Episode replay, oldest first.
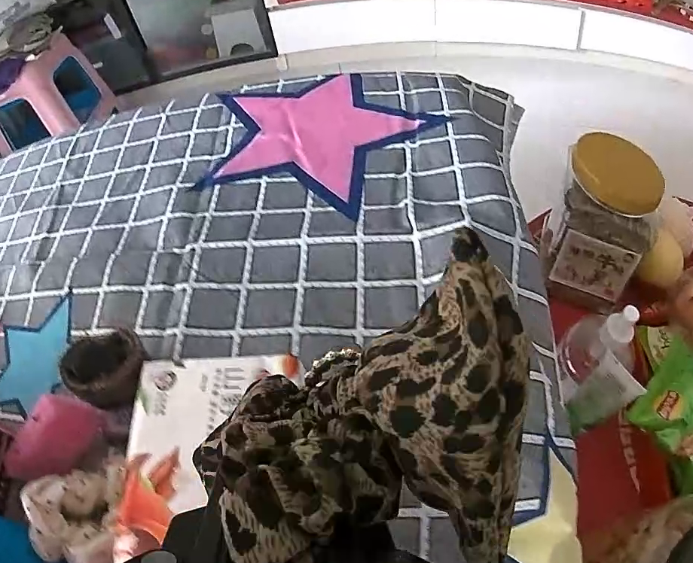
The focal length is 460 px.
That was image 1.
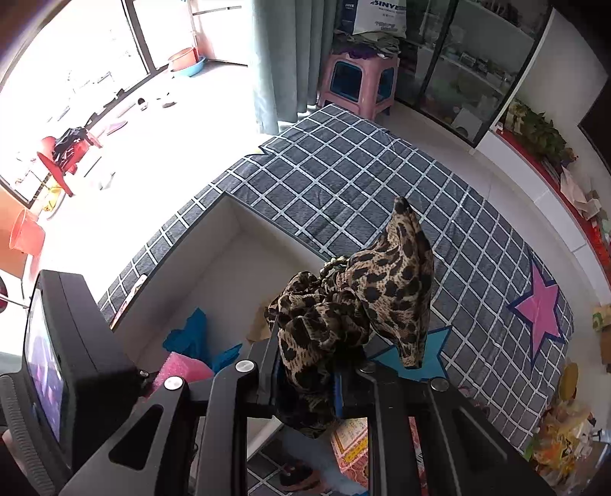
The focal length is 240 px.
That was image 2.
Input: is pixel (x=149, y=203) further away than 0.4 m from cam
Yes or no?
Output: yes
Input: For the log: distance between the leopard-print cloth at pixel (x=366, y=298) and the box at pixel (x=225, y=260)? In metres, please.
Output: 0.265
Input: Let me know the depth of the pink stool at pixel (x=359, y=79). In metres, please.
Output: 0.922
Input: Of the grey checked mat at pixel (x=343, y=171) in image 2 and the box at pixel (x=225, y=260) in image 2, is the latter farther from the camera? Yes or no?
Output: no
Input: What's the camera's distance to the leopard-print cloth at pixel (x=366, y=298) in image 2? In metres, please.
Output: 0.089
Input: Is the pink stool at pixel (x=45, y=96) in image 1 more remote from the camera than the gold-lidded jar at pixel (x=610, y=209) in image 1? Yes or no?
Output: yes
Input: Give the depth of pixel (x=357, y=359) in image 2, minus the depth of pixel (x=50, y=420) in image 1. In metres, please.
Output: -0.146
